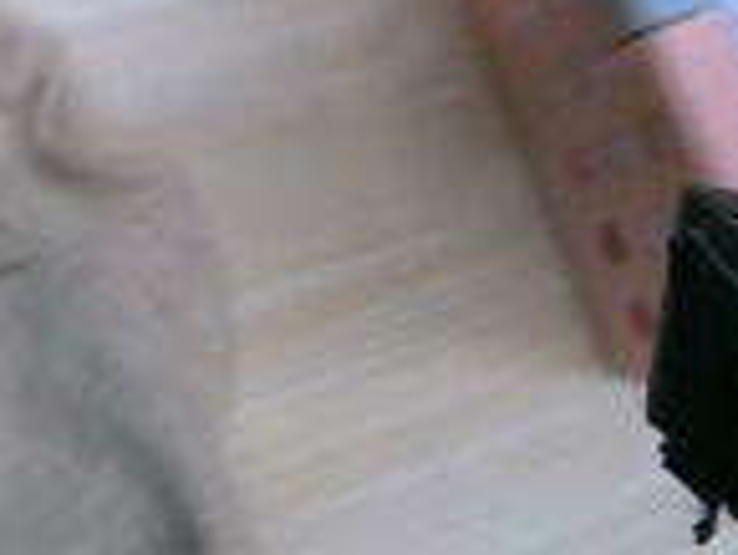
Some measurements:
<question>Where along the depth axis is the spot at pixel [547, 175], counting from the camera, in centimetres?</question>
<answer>23 cm</answer>
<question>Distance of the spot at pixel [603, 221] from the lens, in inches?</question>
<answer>8 in</answer>
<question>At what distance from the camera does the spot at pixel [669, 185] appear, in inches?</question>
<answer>7 in</answer>
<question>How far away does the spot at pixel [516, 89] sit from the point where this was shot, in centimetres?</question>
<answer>23 cm</answer>
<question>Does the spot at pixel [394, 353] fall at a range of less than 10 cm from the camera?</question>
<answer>No</answer>
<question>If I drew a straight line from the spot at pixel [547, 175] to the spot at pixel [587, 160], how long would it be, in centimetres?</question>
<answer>2 cm</answer>
